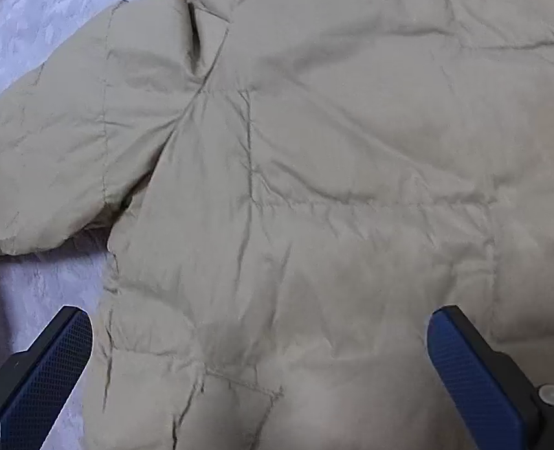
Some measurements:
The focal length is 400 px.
Operator: Tell me the distance from the viewpoint to the surface at x=408, y=417.
A. 7cm
B. 13cm
Robot: B
Operator: The surface at x=330, y=55 — depth?
A. 16cm
B. 24cm
Robot: A
Operator: distance from camera to the surface at x=257, y=262?
A. 17cm
B. 10cm
Robot: A
Operator: I'd like the distance from the camera to the surface at x=511, y=39.
A. 13cm
B. 8cm
C. 3cm
D. 5cm
Robot: A
